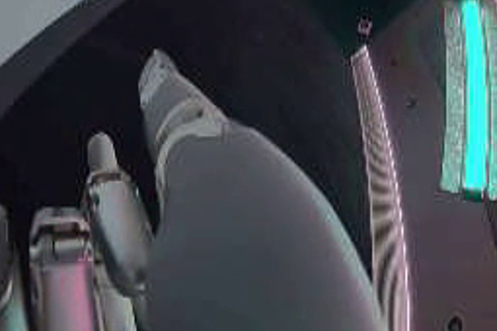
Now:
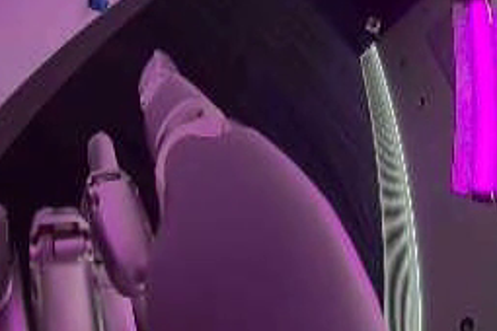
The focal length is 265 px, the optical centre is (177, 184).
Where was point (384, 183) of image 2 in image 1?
[373, 178]
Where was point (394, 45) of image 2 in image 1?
[384, 47]
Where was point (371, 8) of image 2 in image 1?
[361, 10]
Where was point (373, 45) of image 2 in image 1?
[363, 47]
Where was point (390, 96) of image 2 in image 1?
[379, 97]
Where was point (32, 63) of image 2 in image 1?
[7, 47]
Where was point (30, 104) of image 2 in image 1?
[7, 91]
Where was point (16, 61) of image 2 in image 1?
out of view
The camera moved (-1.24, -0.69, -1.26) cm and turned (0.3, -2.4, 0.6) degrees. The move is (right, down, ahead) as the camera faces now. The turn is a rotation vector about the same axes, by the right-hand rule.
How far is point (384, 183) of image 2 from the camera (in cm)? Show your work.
Match in image 1: (373, 178)
Lens distortion: too large to triangulate
Estimated depth ≈ 163.2 cm
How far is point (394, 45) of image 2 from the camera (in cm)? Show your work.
Match in image 1: (384, 47)
Lens distortion: too large to triangulate
Estimated depth ≈ 208.4 cm
